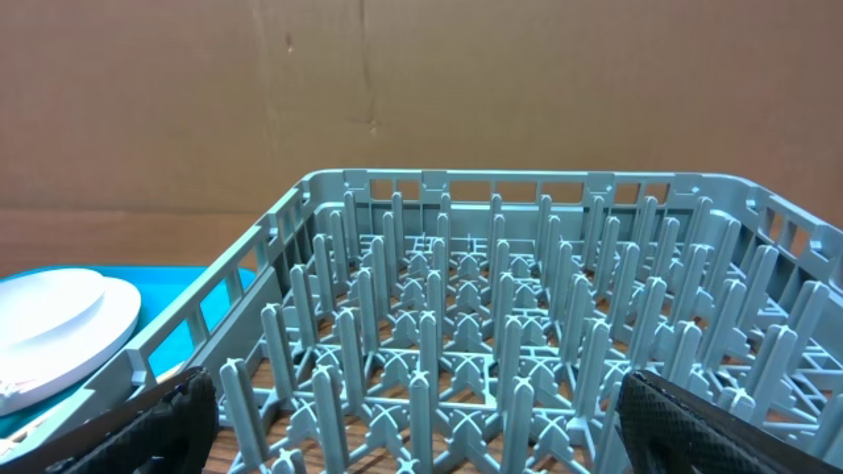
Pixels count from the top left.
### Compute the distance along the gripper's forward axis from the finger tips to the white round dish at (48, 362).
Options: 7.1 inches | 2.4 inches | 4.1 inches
7.1 inches

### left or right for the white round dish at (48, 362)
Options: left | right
left

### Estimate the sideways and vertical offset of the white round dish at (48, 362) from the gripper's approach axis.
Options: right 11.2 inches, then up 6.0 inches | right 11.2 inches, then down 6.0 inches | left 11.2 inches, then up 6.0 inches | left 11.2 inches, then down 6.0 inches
left 11.2 inches, then down 6.0 inches

